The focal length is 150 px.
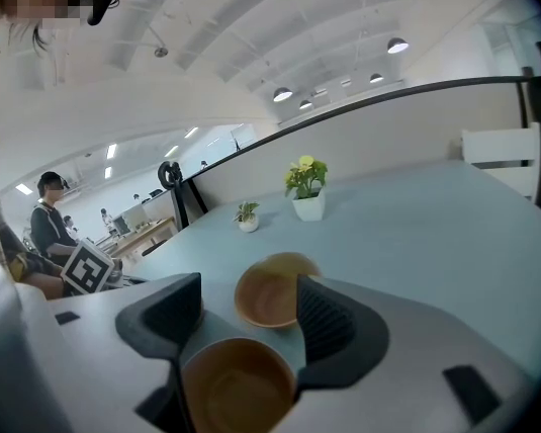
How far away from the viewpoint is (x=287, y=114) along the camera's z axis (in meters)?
5.371

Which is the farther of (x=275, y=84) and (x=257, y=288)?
(x=275, y=84)

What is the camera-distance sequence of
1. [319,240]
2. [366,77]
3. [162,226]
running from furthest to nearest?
1. [366,77]
2. [162,226]
3. [319,240]

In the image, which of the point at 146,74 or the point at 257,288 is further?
the point at 146,74

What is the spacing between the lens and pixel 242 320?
203 mm

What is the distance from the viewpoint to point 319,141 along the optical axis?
0.537 m

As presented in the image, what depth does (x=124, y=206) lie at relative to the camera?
3.512 meters

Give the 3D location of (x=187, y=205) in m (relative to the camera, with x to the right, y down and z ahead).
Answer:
(-0.628, -0.072, 1.045)

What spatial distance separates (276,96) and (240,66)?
4.782ft

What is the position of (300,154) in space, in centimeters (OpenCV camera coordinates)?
(13.0, -25.4, 59.4)

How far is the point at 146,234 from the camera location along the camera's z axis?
3.519ft

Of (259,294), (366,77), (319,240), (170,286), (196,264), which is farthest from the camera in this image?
(366,77)

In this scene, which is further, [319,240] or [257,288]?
[319,240]

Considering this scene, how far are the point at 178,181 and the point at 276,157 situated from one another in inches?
22.87

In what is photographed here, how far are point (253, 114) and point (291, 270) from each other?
228.26 inches

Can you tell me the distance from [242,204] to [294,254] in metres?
0.263

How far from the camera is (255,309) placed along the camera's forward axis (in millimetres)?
193

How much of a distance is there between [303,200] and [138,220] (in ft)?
5.741

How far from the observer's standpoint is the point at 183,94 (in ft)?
8.322

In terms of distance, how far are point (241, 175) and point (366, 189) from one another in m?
0.581

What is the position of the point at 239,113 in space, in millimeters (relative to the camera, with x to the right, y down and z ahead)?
(-944, -3283, 4135)

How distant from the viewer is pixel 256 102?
476.9 cm

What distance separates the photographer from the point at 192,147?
5022 mm
